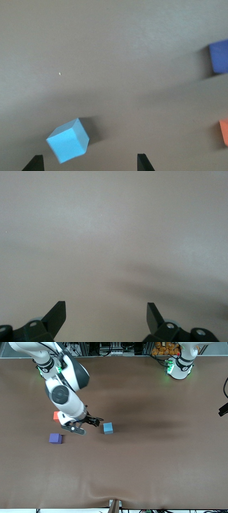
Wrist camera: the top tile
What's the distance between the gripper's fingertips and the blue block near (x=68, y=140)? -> 15.8 cm
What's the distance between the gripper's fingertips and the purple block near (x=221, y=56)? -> 29.3 cm
